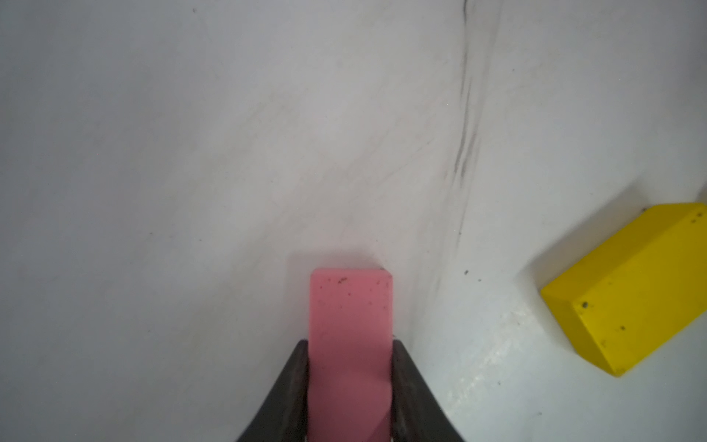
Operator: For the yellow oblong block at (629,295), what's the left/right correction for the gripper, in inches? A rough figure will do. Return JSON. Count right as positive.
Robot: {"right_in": 4}
